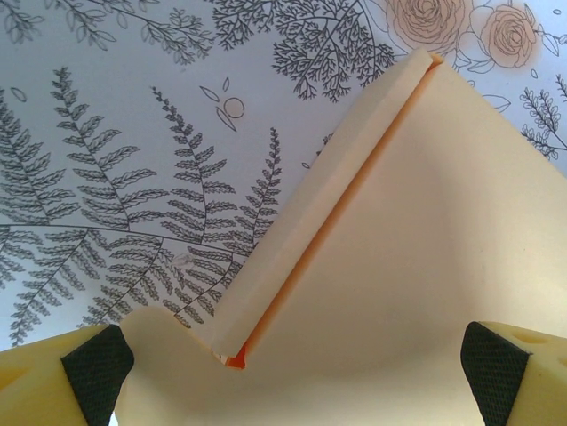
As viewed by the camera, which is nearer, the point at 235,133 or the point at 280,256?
the point at 280,256

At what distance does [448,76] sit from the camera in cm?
10.9

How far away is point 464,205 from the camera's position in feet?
0.387

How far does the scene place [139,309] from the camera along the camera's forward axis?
0.122m

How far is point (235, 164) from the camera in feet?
0.415

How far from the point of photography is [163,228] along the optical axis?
0.401ft

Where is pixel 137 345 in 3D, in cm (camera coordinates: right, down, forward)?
(-4.9, 4.4, 11.6)

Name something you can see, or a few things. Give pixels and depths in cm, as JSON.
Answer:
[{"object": "box", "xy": [417, 266], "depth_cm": 11.5}]

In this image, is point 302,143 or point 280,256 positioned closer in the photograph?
point 280,256

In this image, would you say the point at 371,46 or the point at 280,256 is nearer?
the point at 280,256

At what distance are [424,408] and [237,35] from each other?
14.9 centimetres

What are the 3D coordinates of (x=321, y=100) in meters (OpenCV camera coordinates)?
(0.014, -0.043, 0.132)

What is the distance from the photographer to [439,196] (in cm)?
11.4

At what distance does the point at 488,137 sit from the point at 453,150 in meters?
0.016

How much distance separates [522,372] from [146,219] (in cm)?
11.5

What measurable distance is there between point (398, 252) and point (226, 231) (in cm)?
6.1

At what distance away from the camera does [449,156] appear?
0.114 meters

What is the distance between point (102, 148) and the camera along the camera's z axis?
11.6cm
